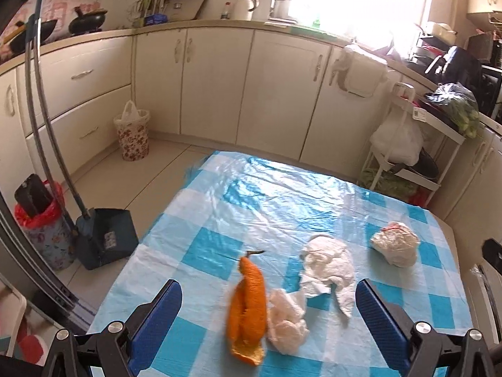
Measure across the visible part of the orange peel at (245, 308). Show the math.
Real span ≈ 3.4 cm
Edges: (227, 308), (267, 308)
Span in the image = 267 - 227 = 40 px
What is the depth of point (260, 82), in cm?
91.8
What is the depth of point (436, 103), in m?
0.592
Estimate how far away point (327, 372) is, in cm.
16.1
